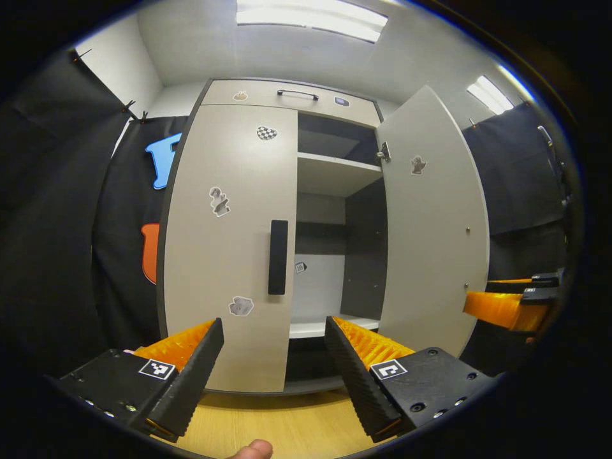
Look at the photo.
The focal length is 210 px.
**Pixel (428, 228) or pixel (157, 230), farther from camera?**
pixel (157, 230)

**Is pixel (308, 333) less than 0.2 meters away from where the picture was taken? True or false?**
False

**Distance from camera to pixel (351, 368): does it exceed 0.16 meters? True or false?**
False

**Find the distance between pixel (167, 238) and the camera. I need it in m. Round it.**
0.29

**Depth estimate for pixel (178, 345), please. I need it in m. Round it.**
0.08

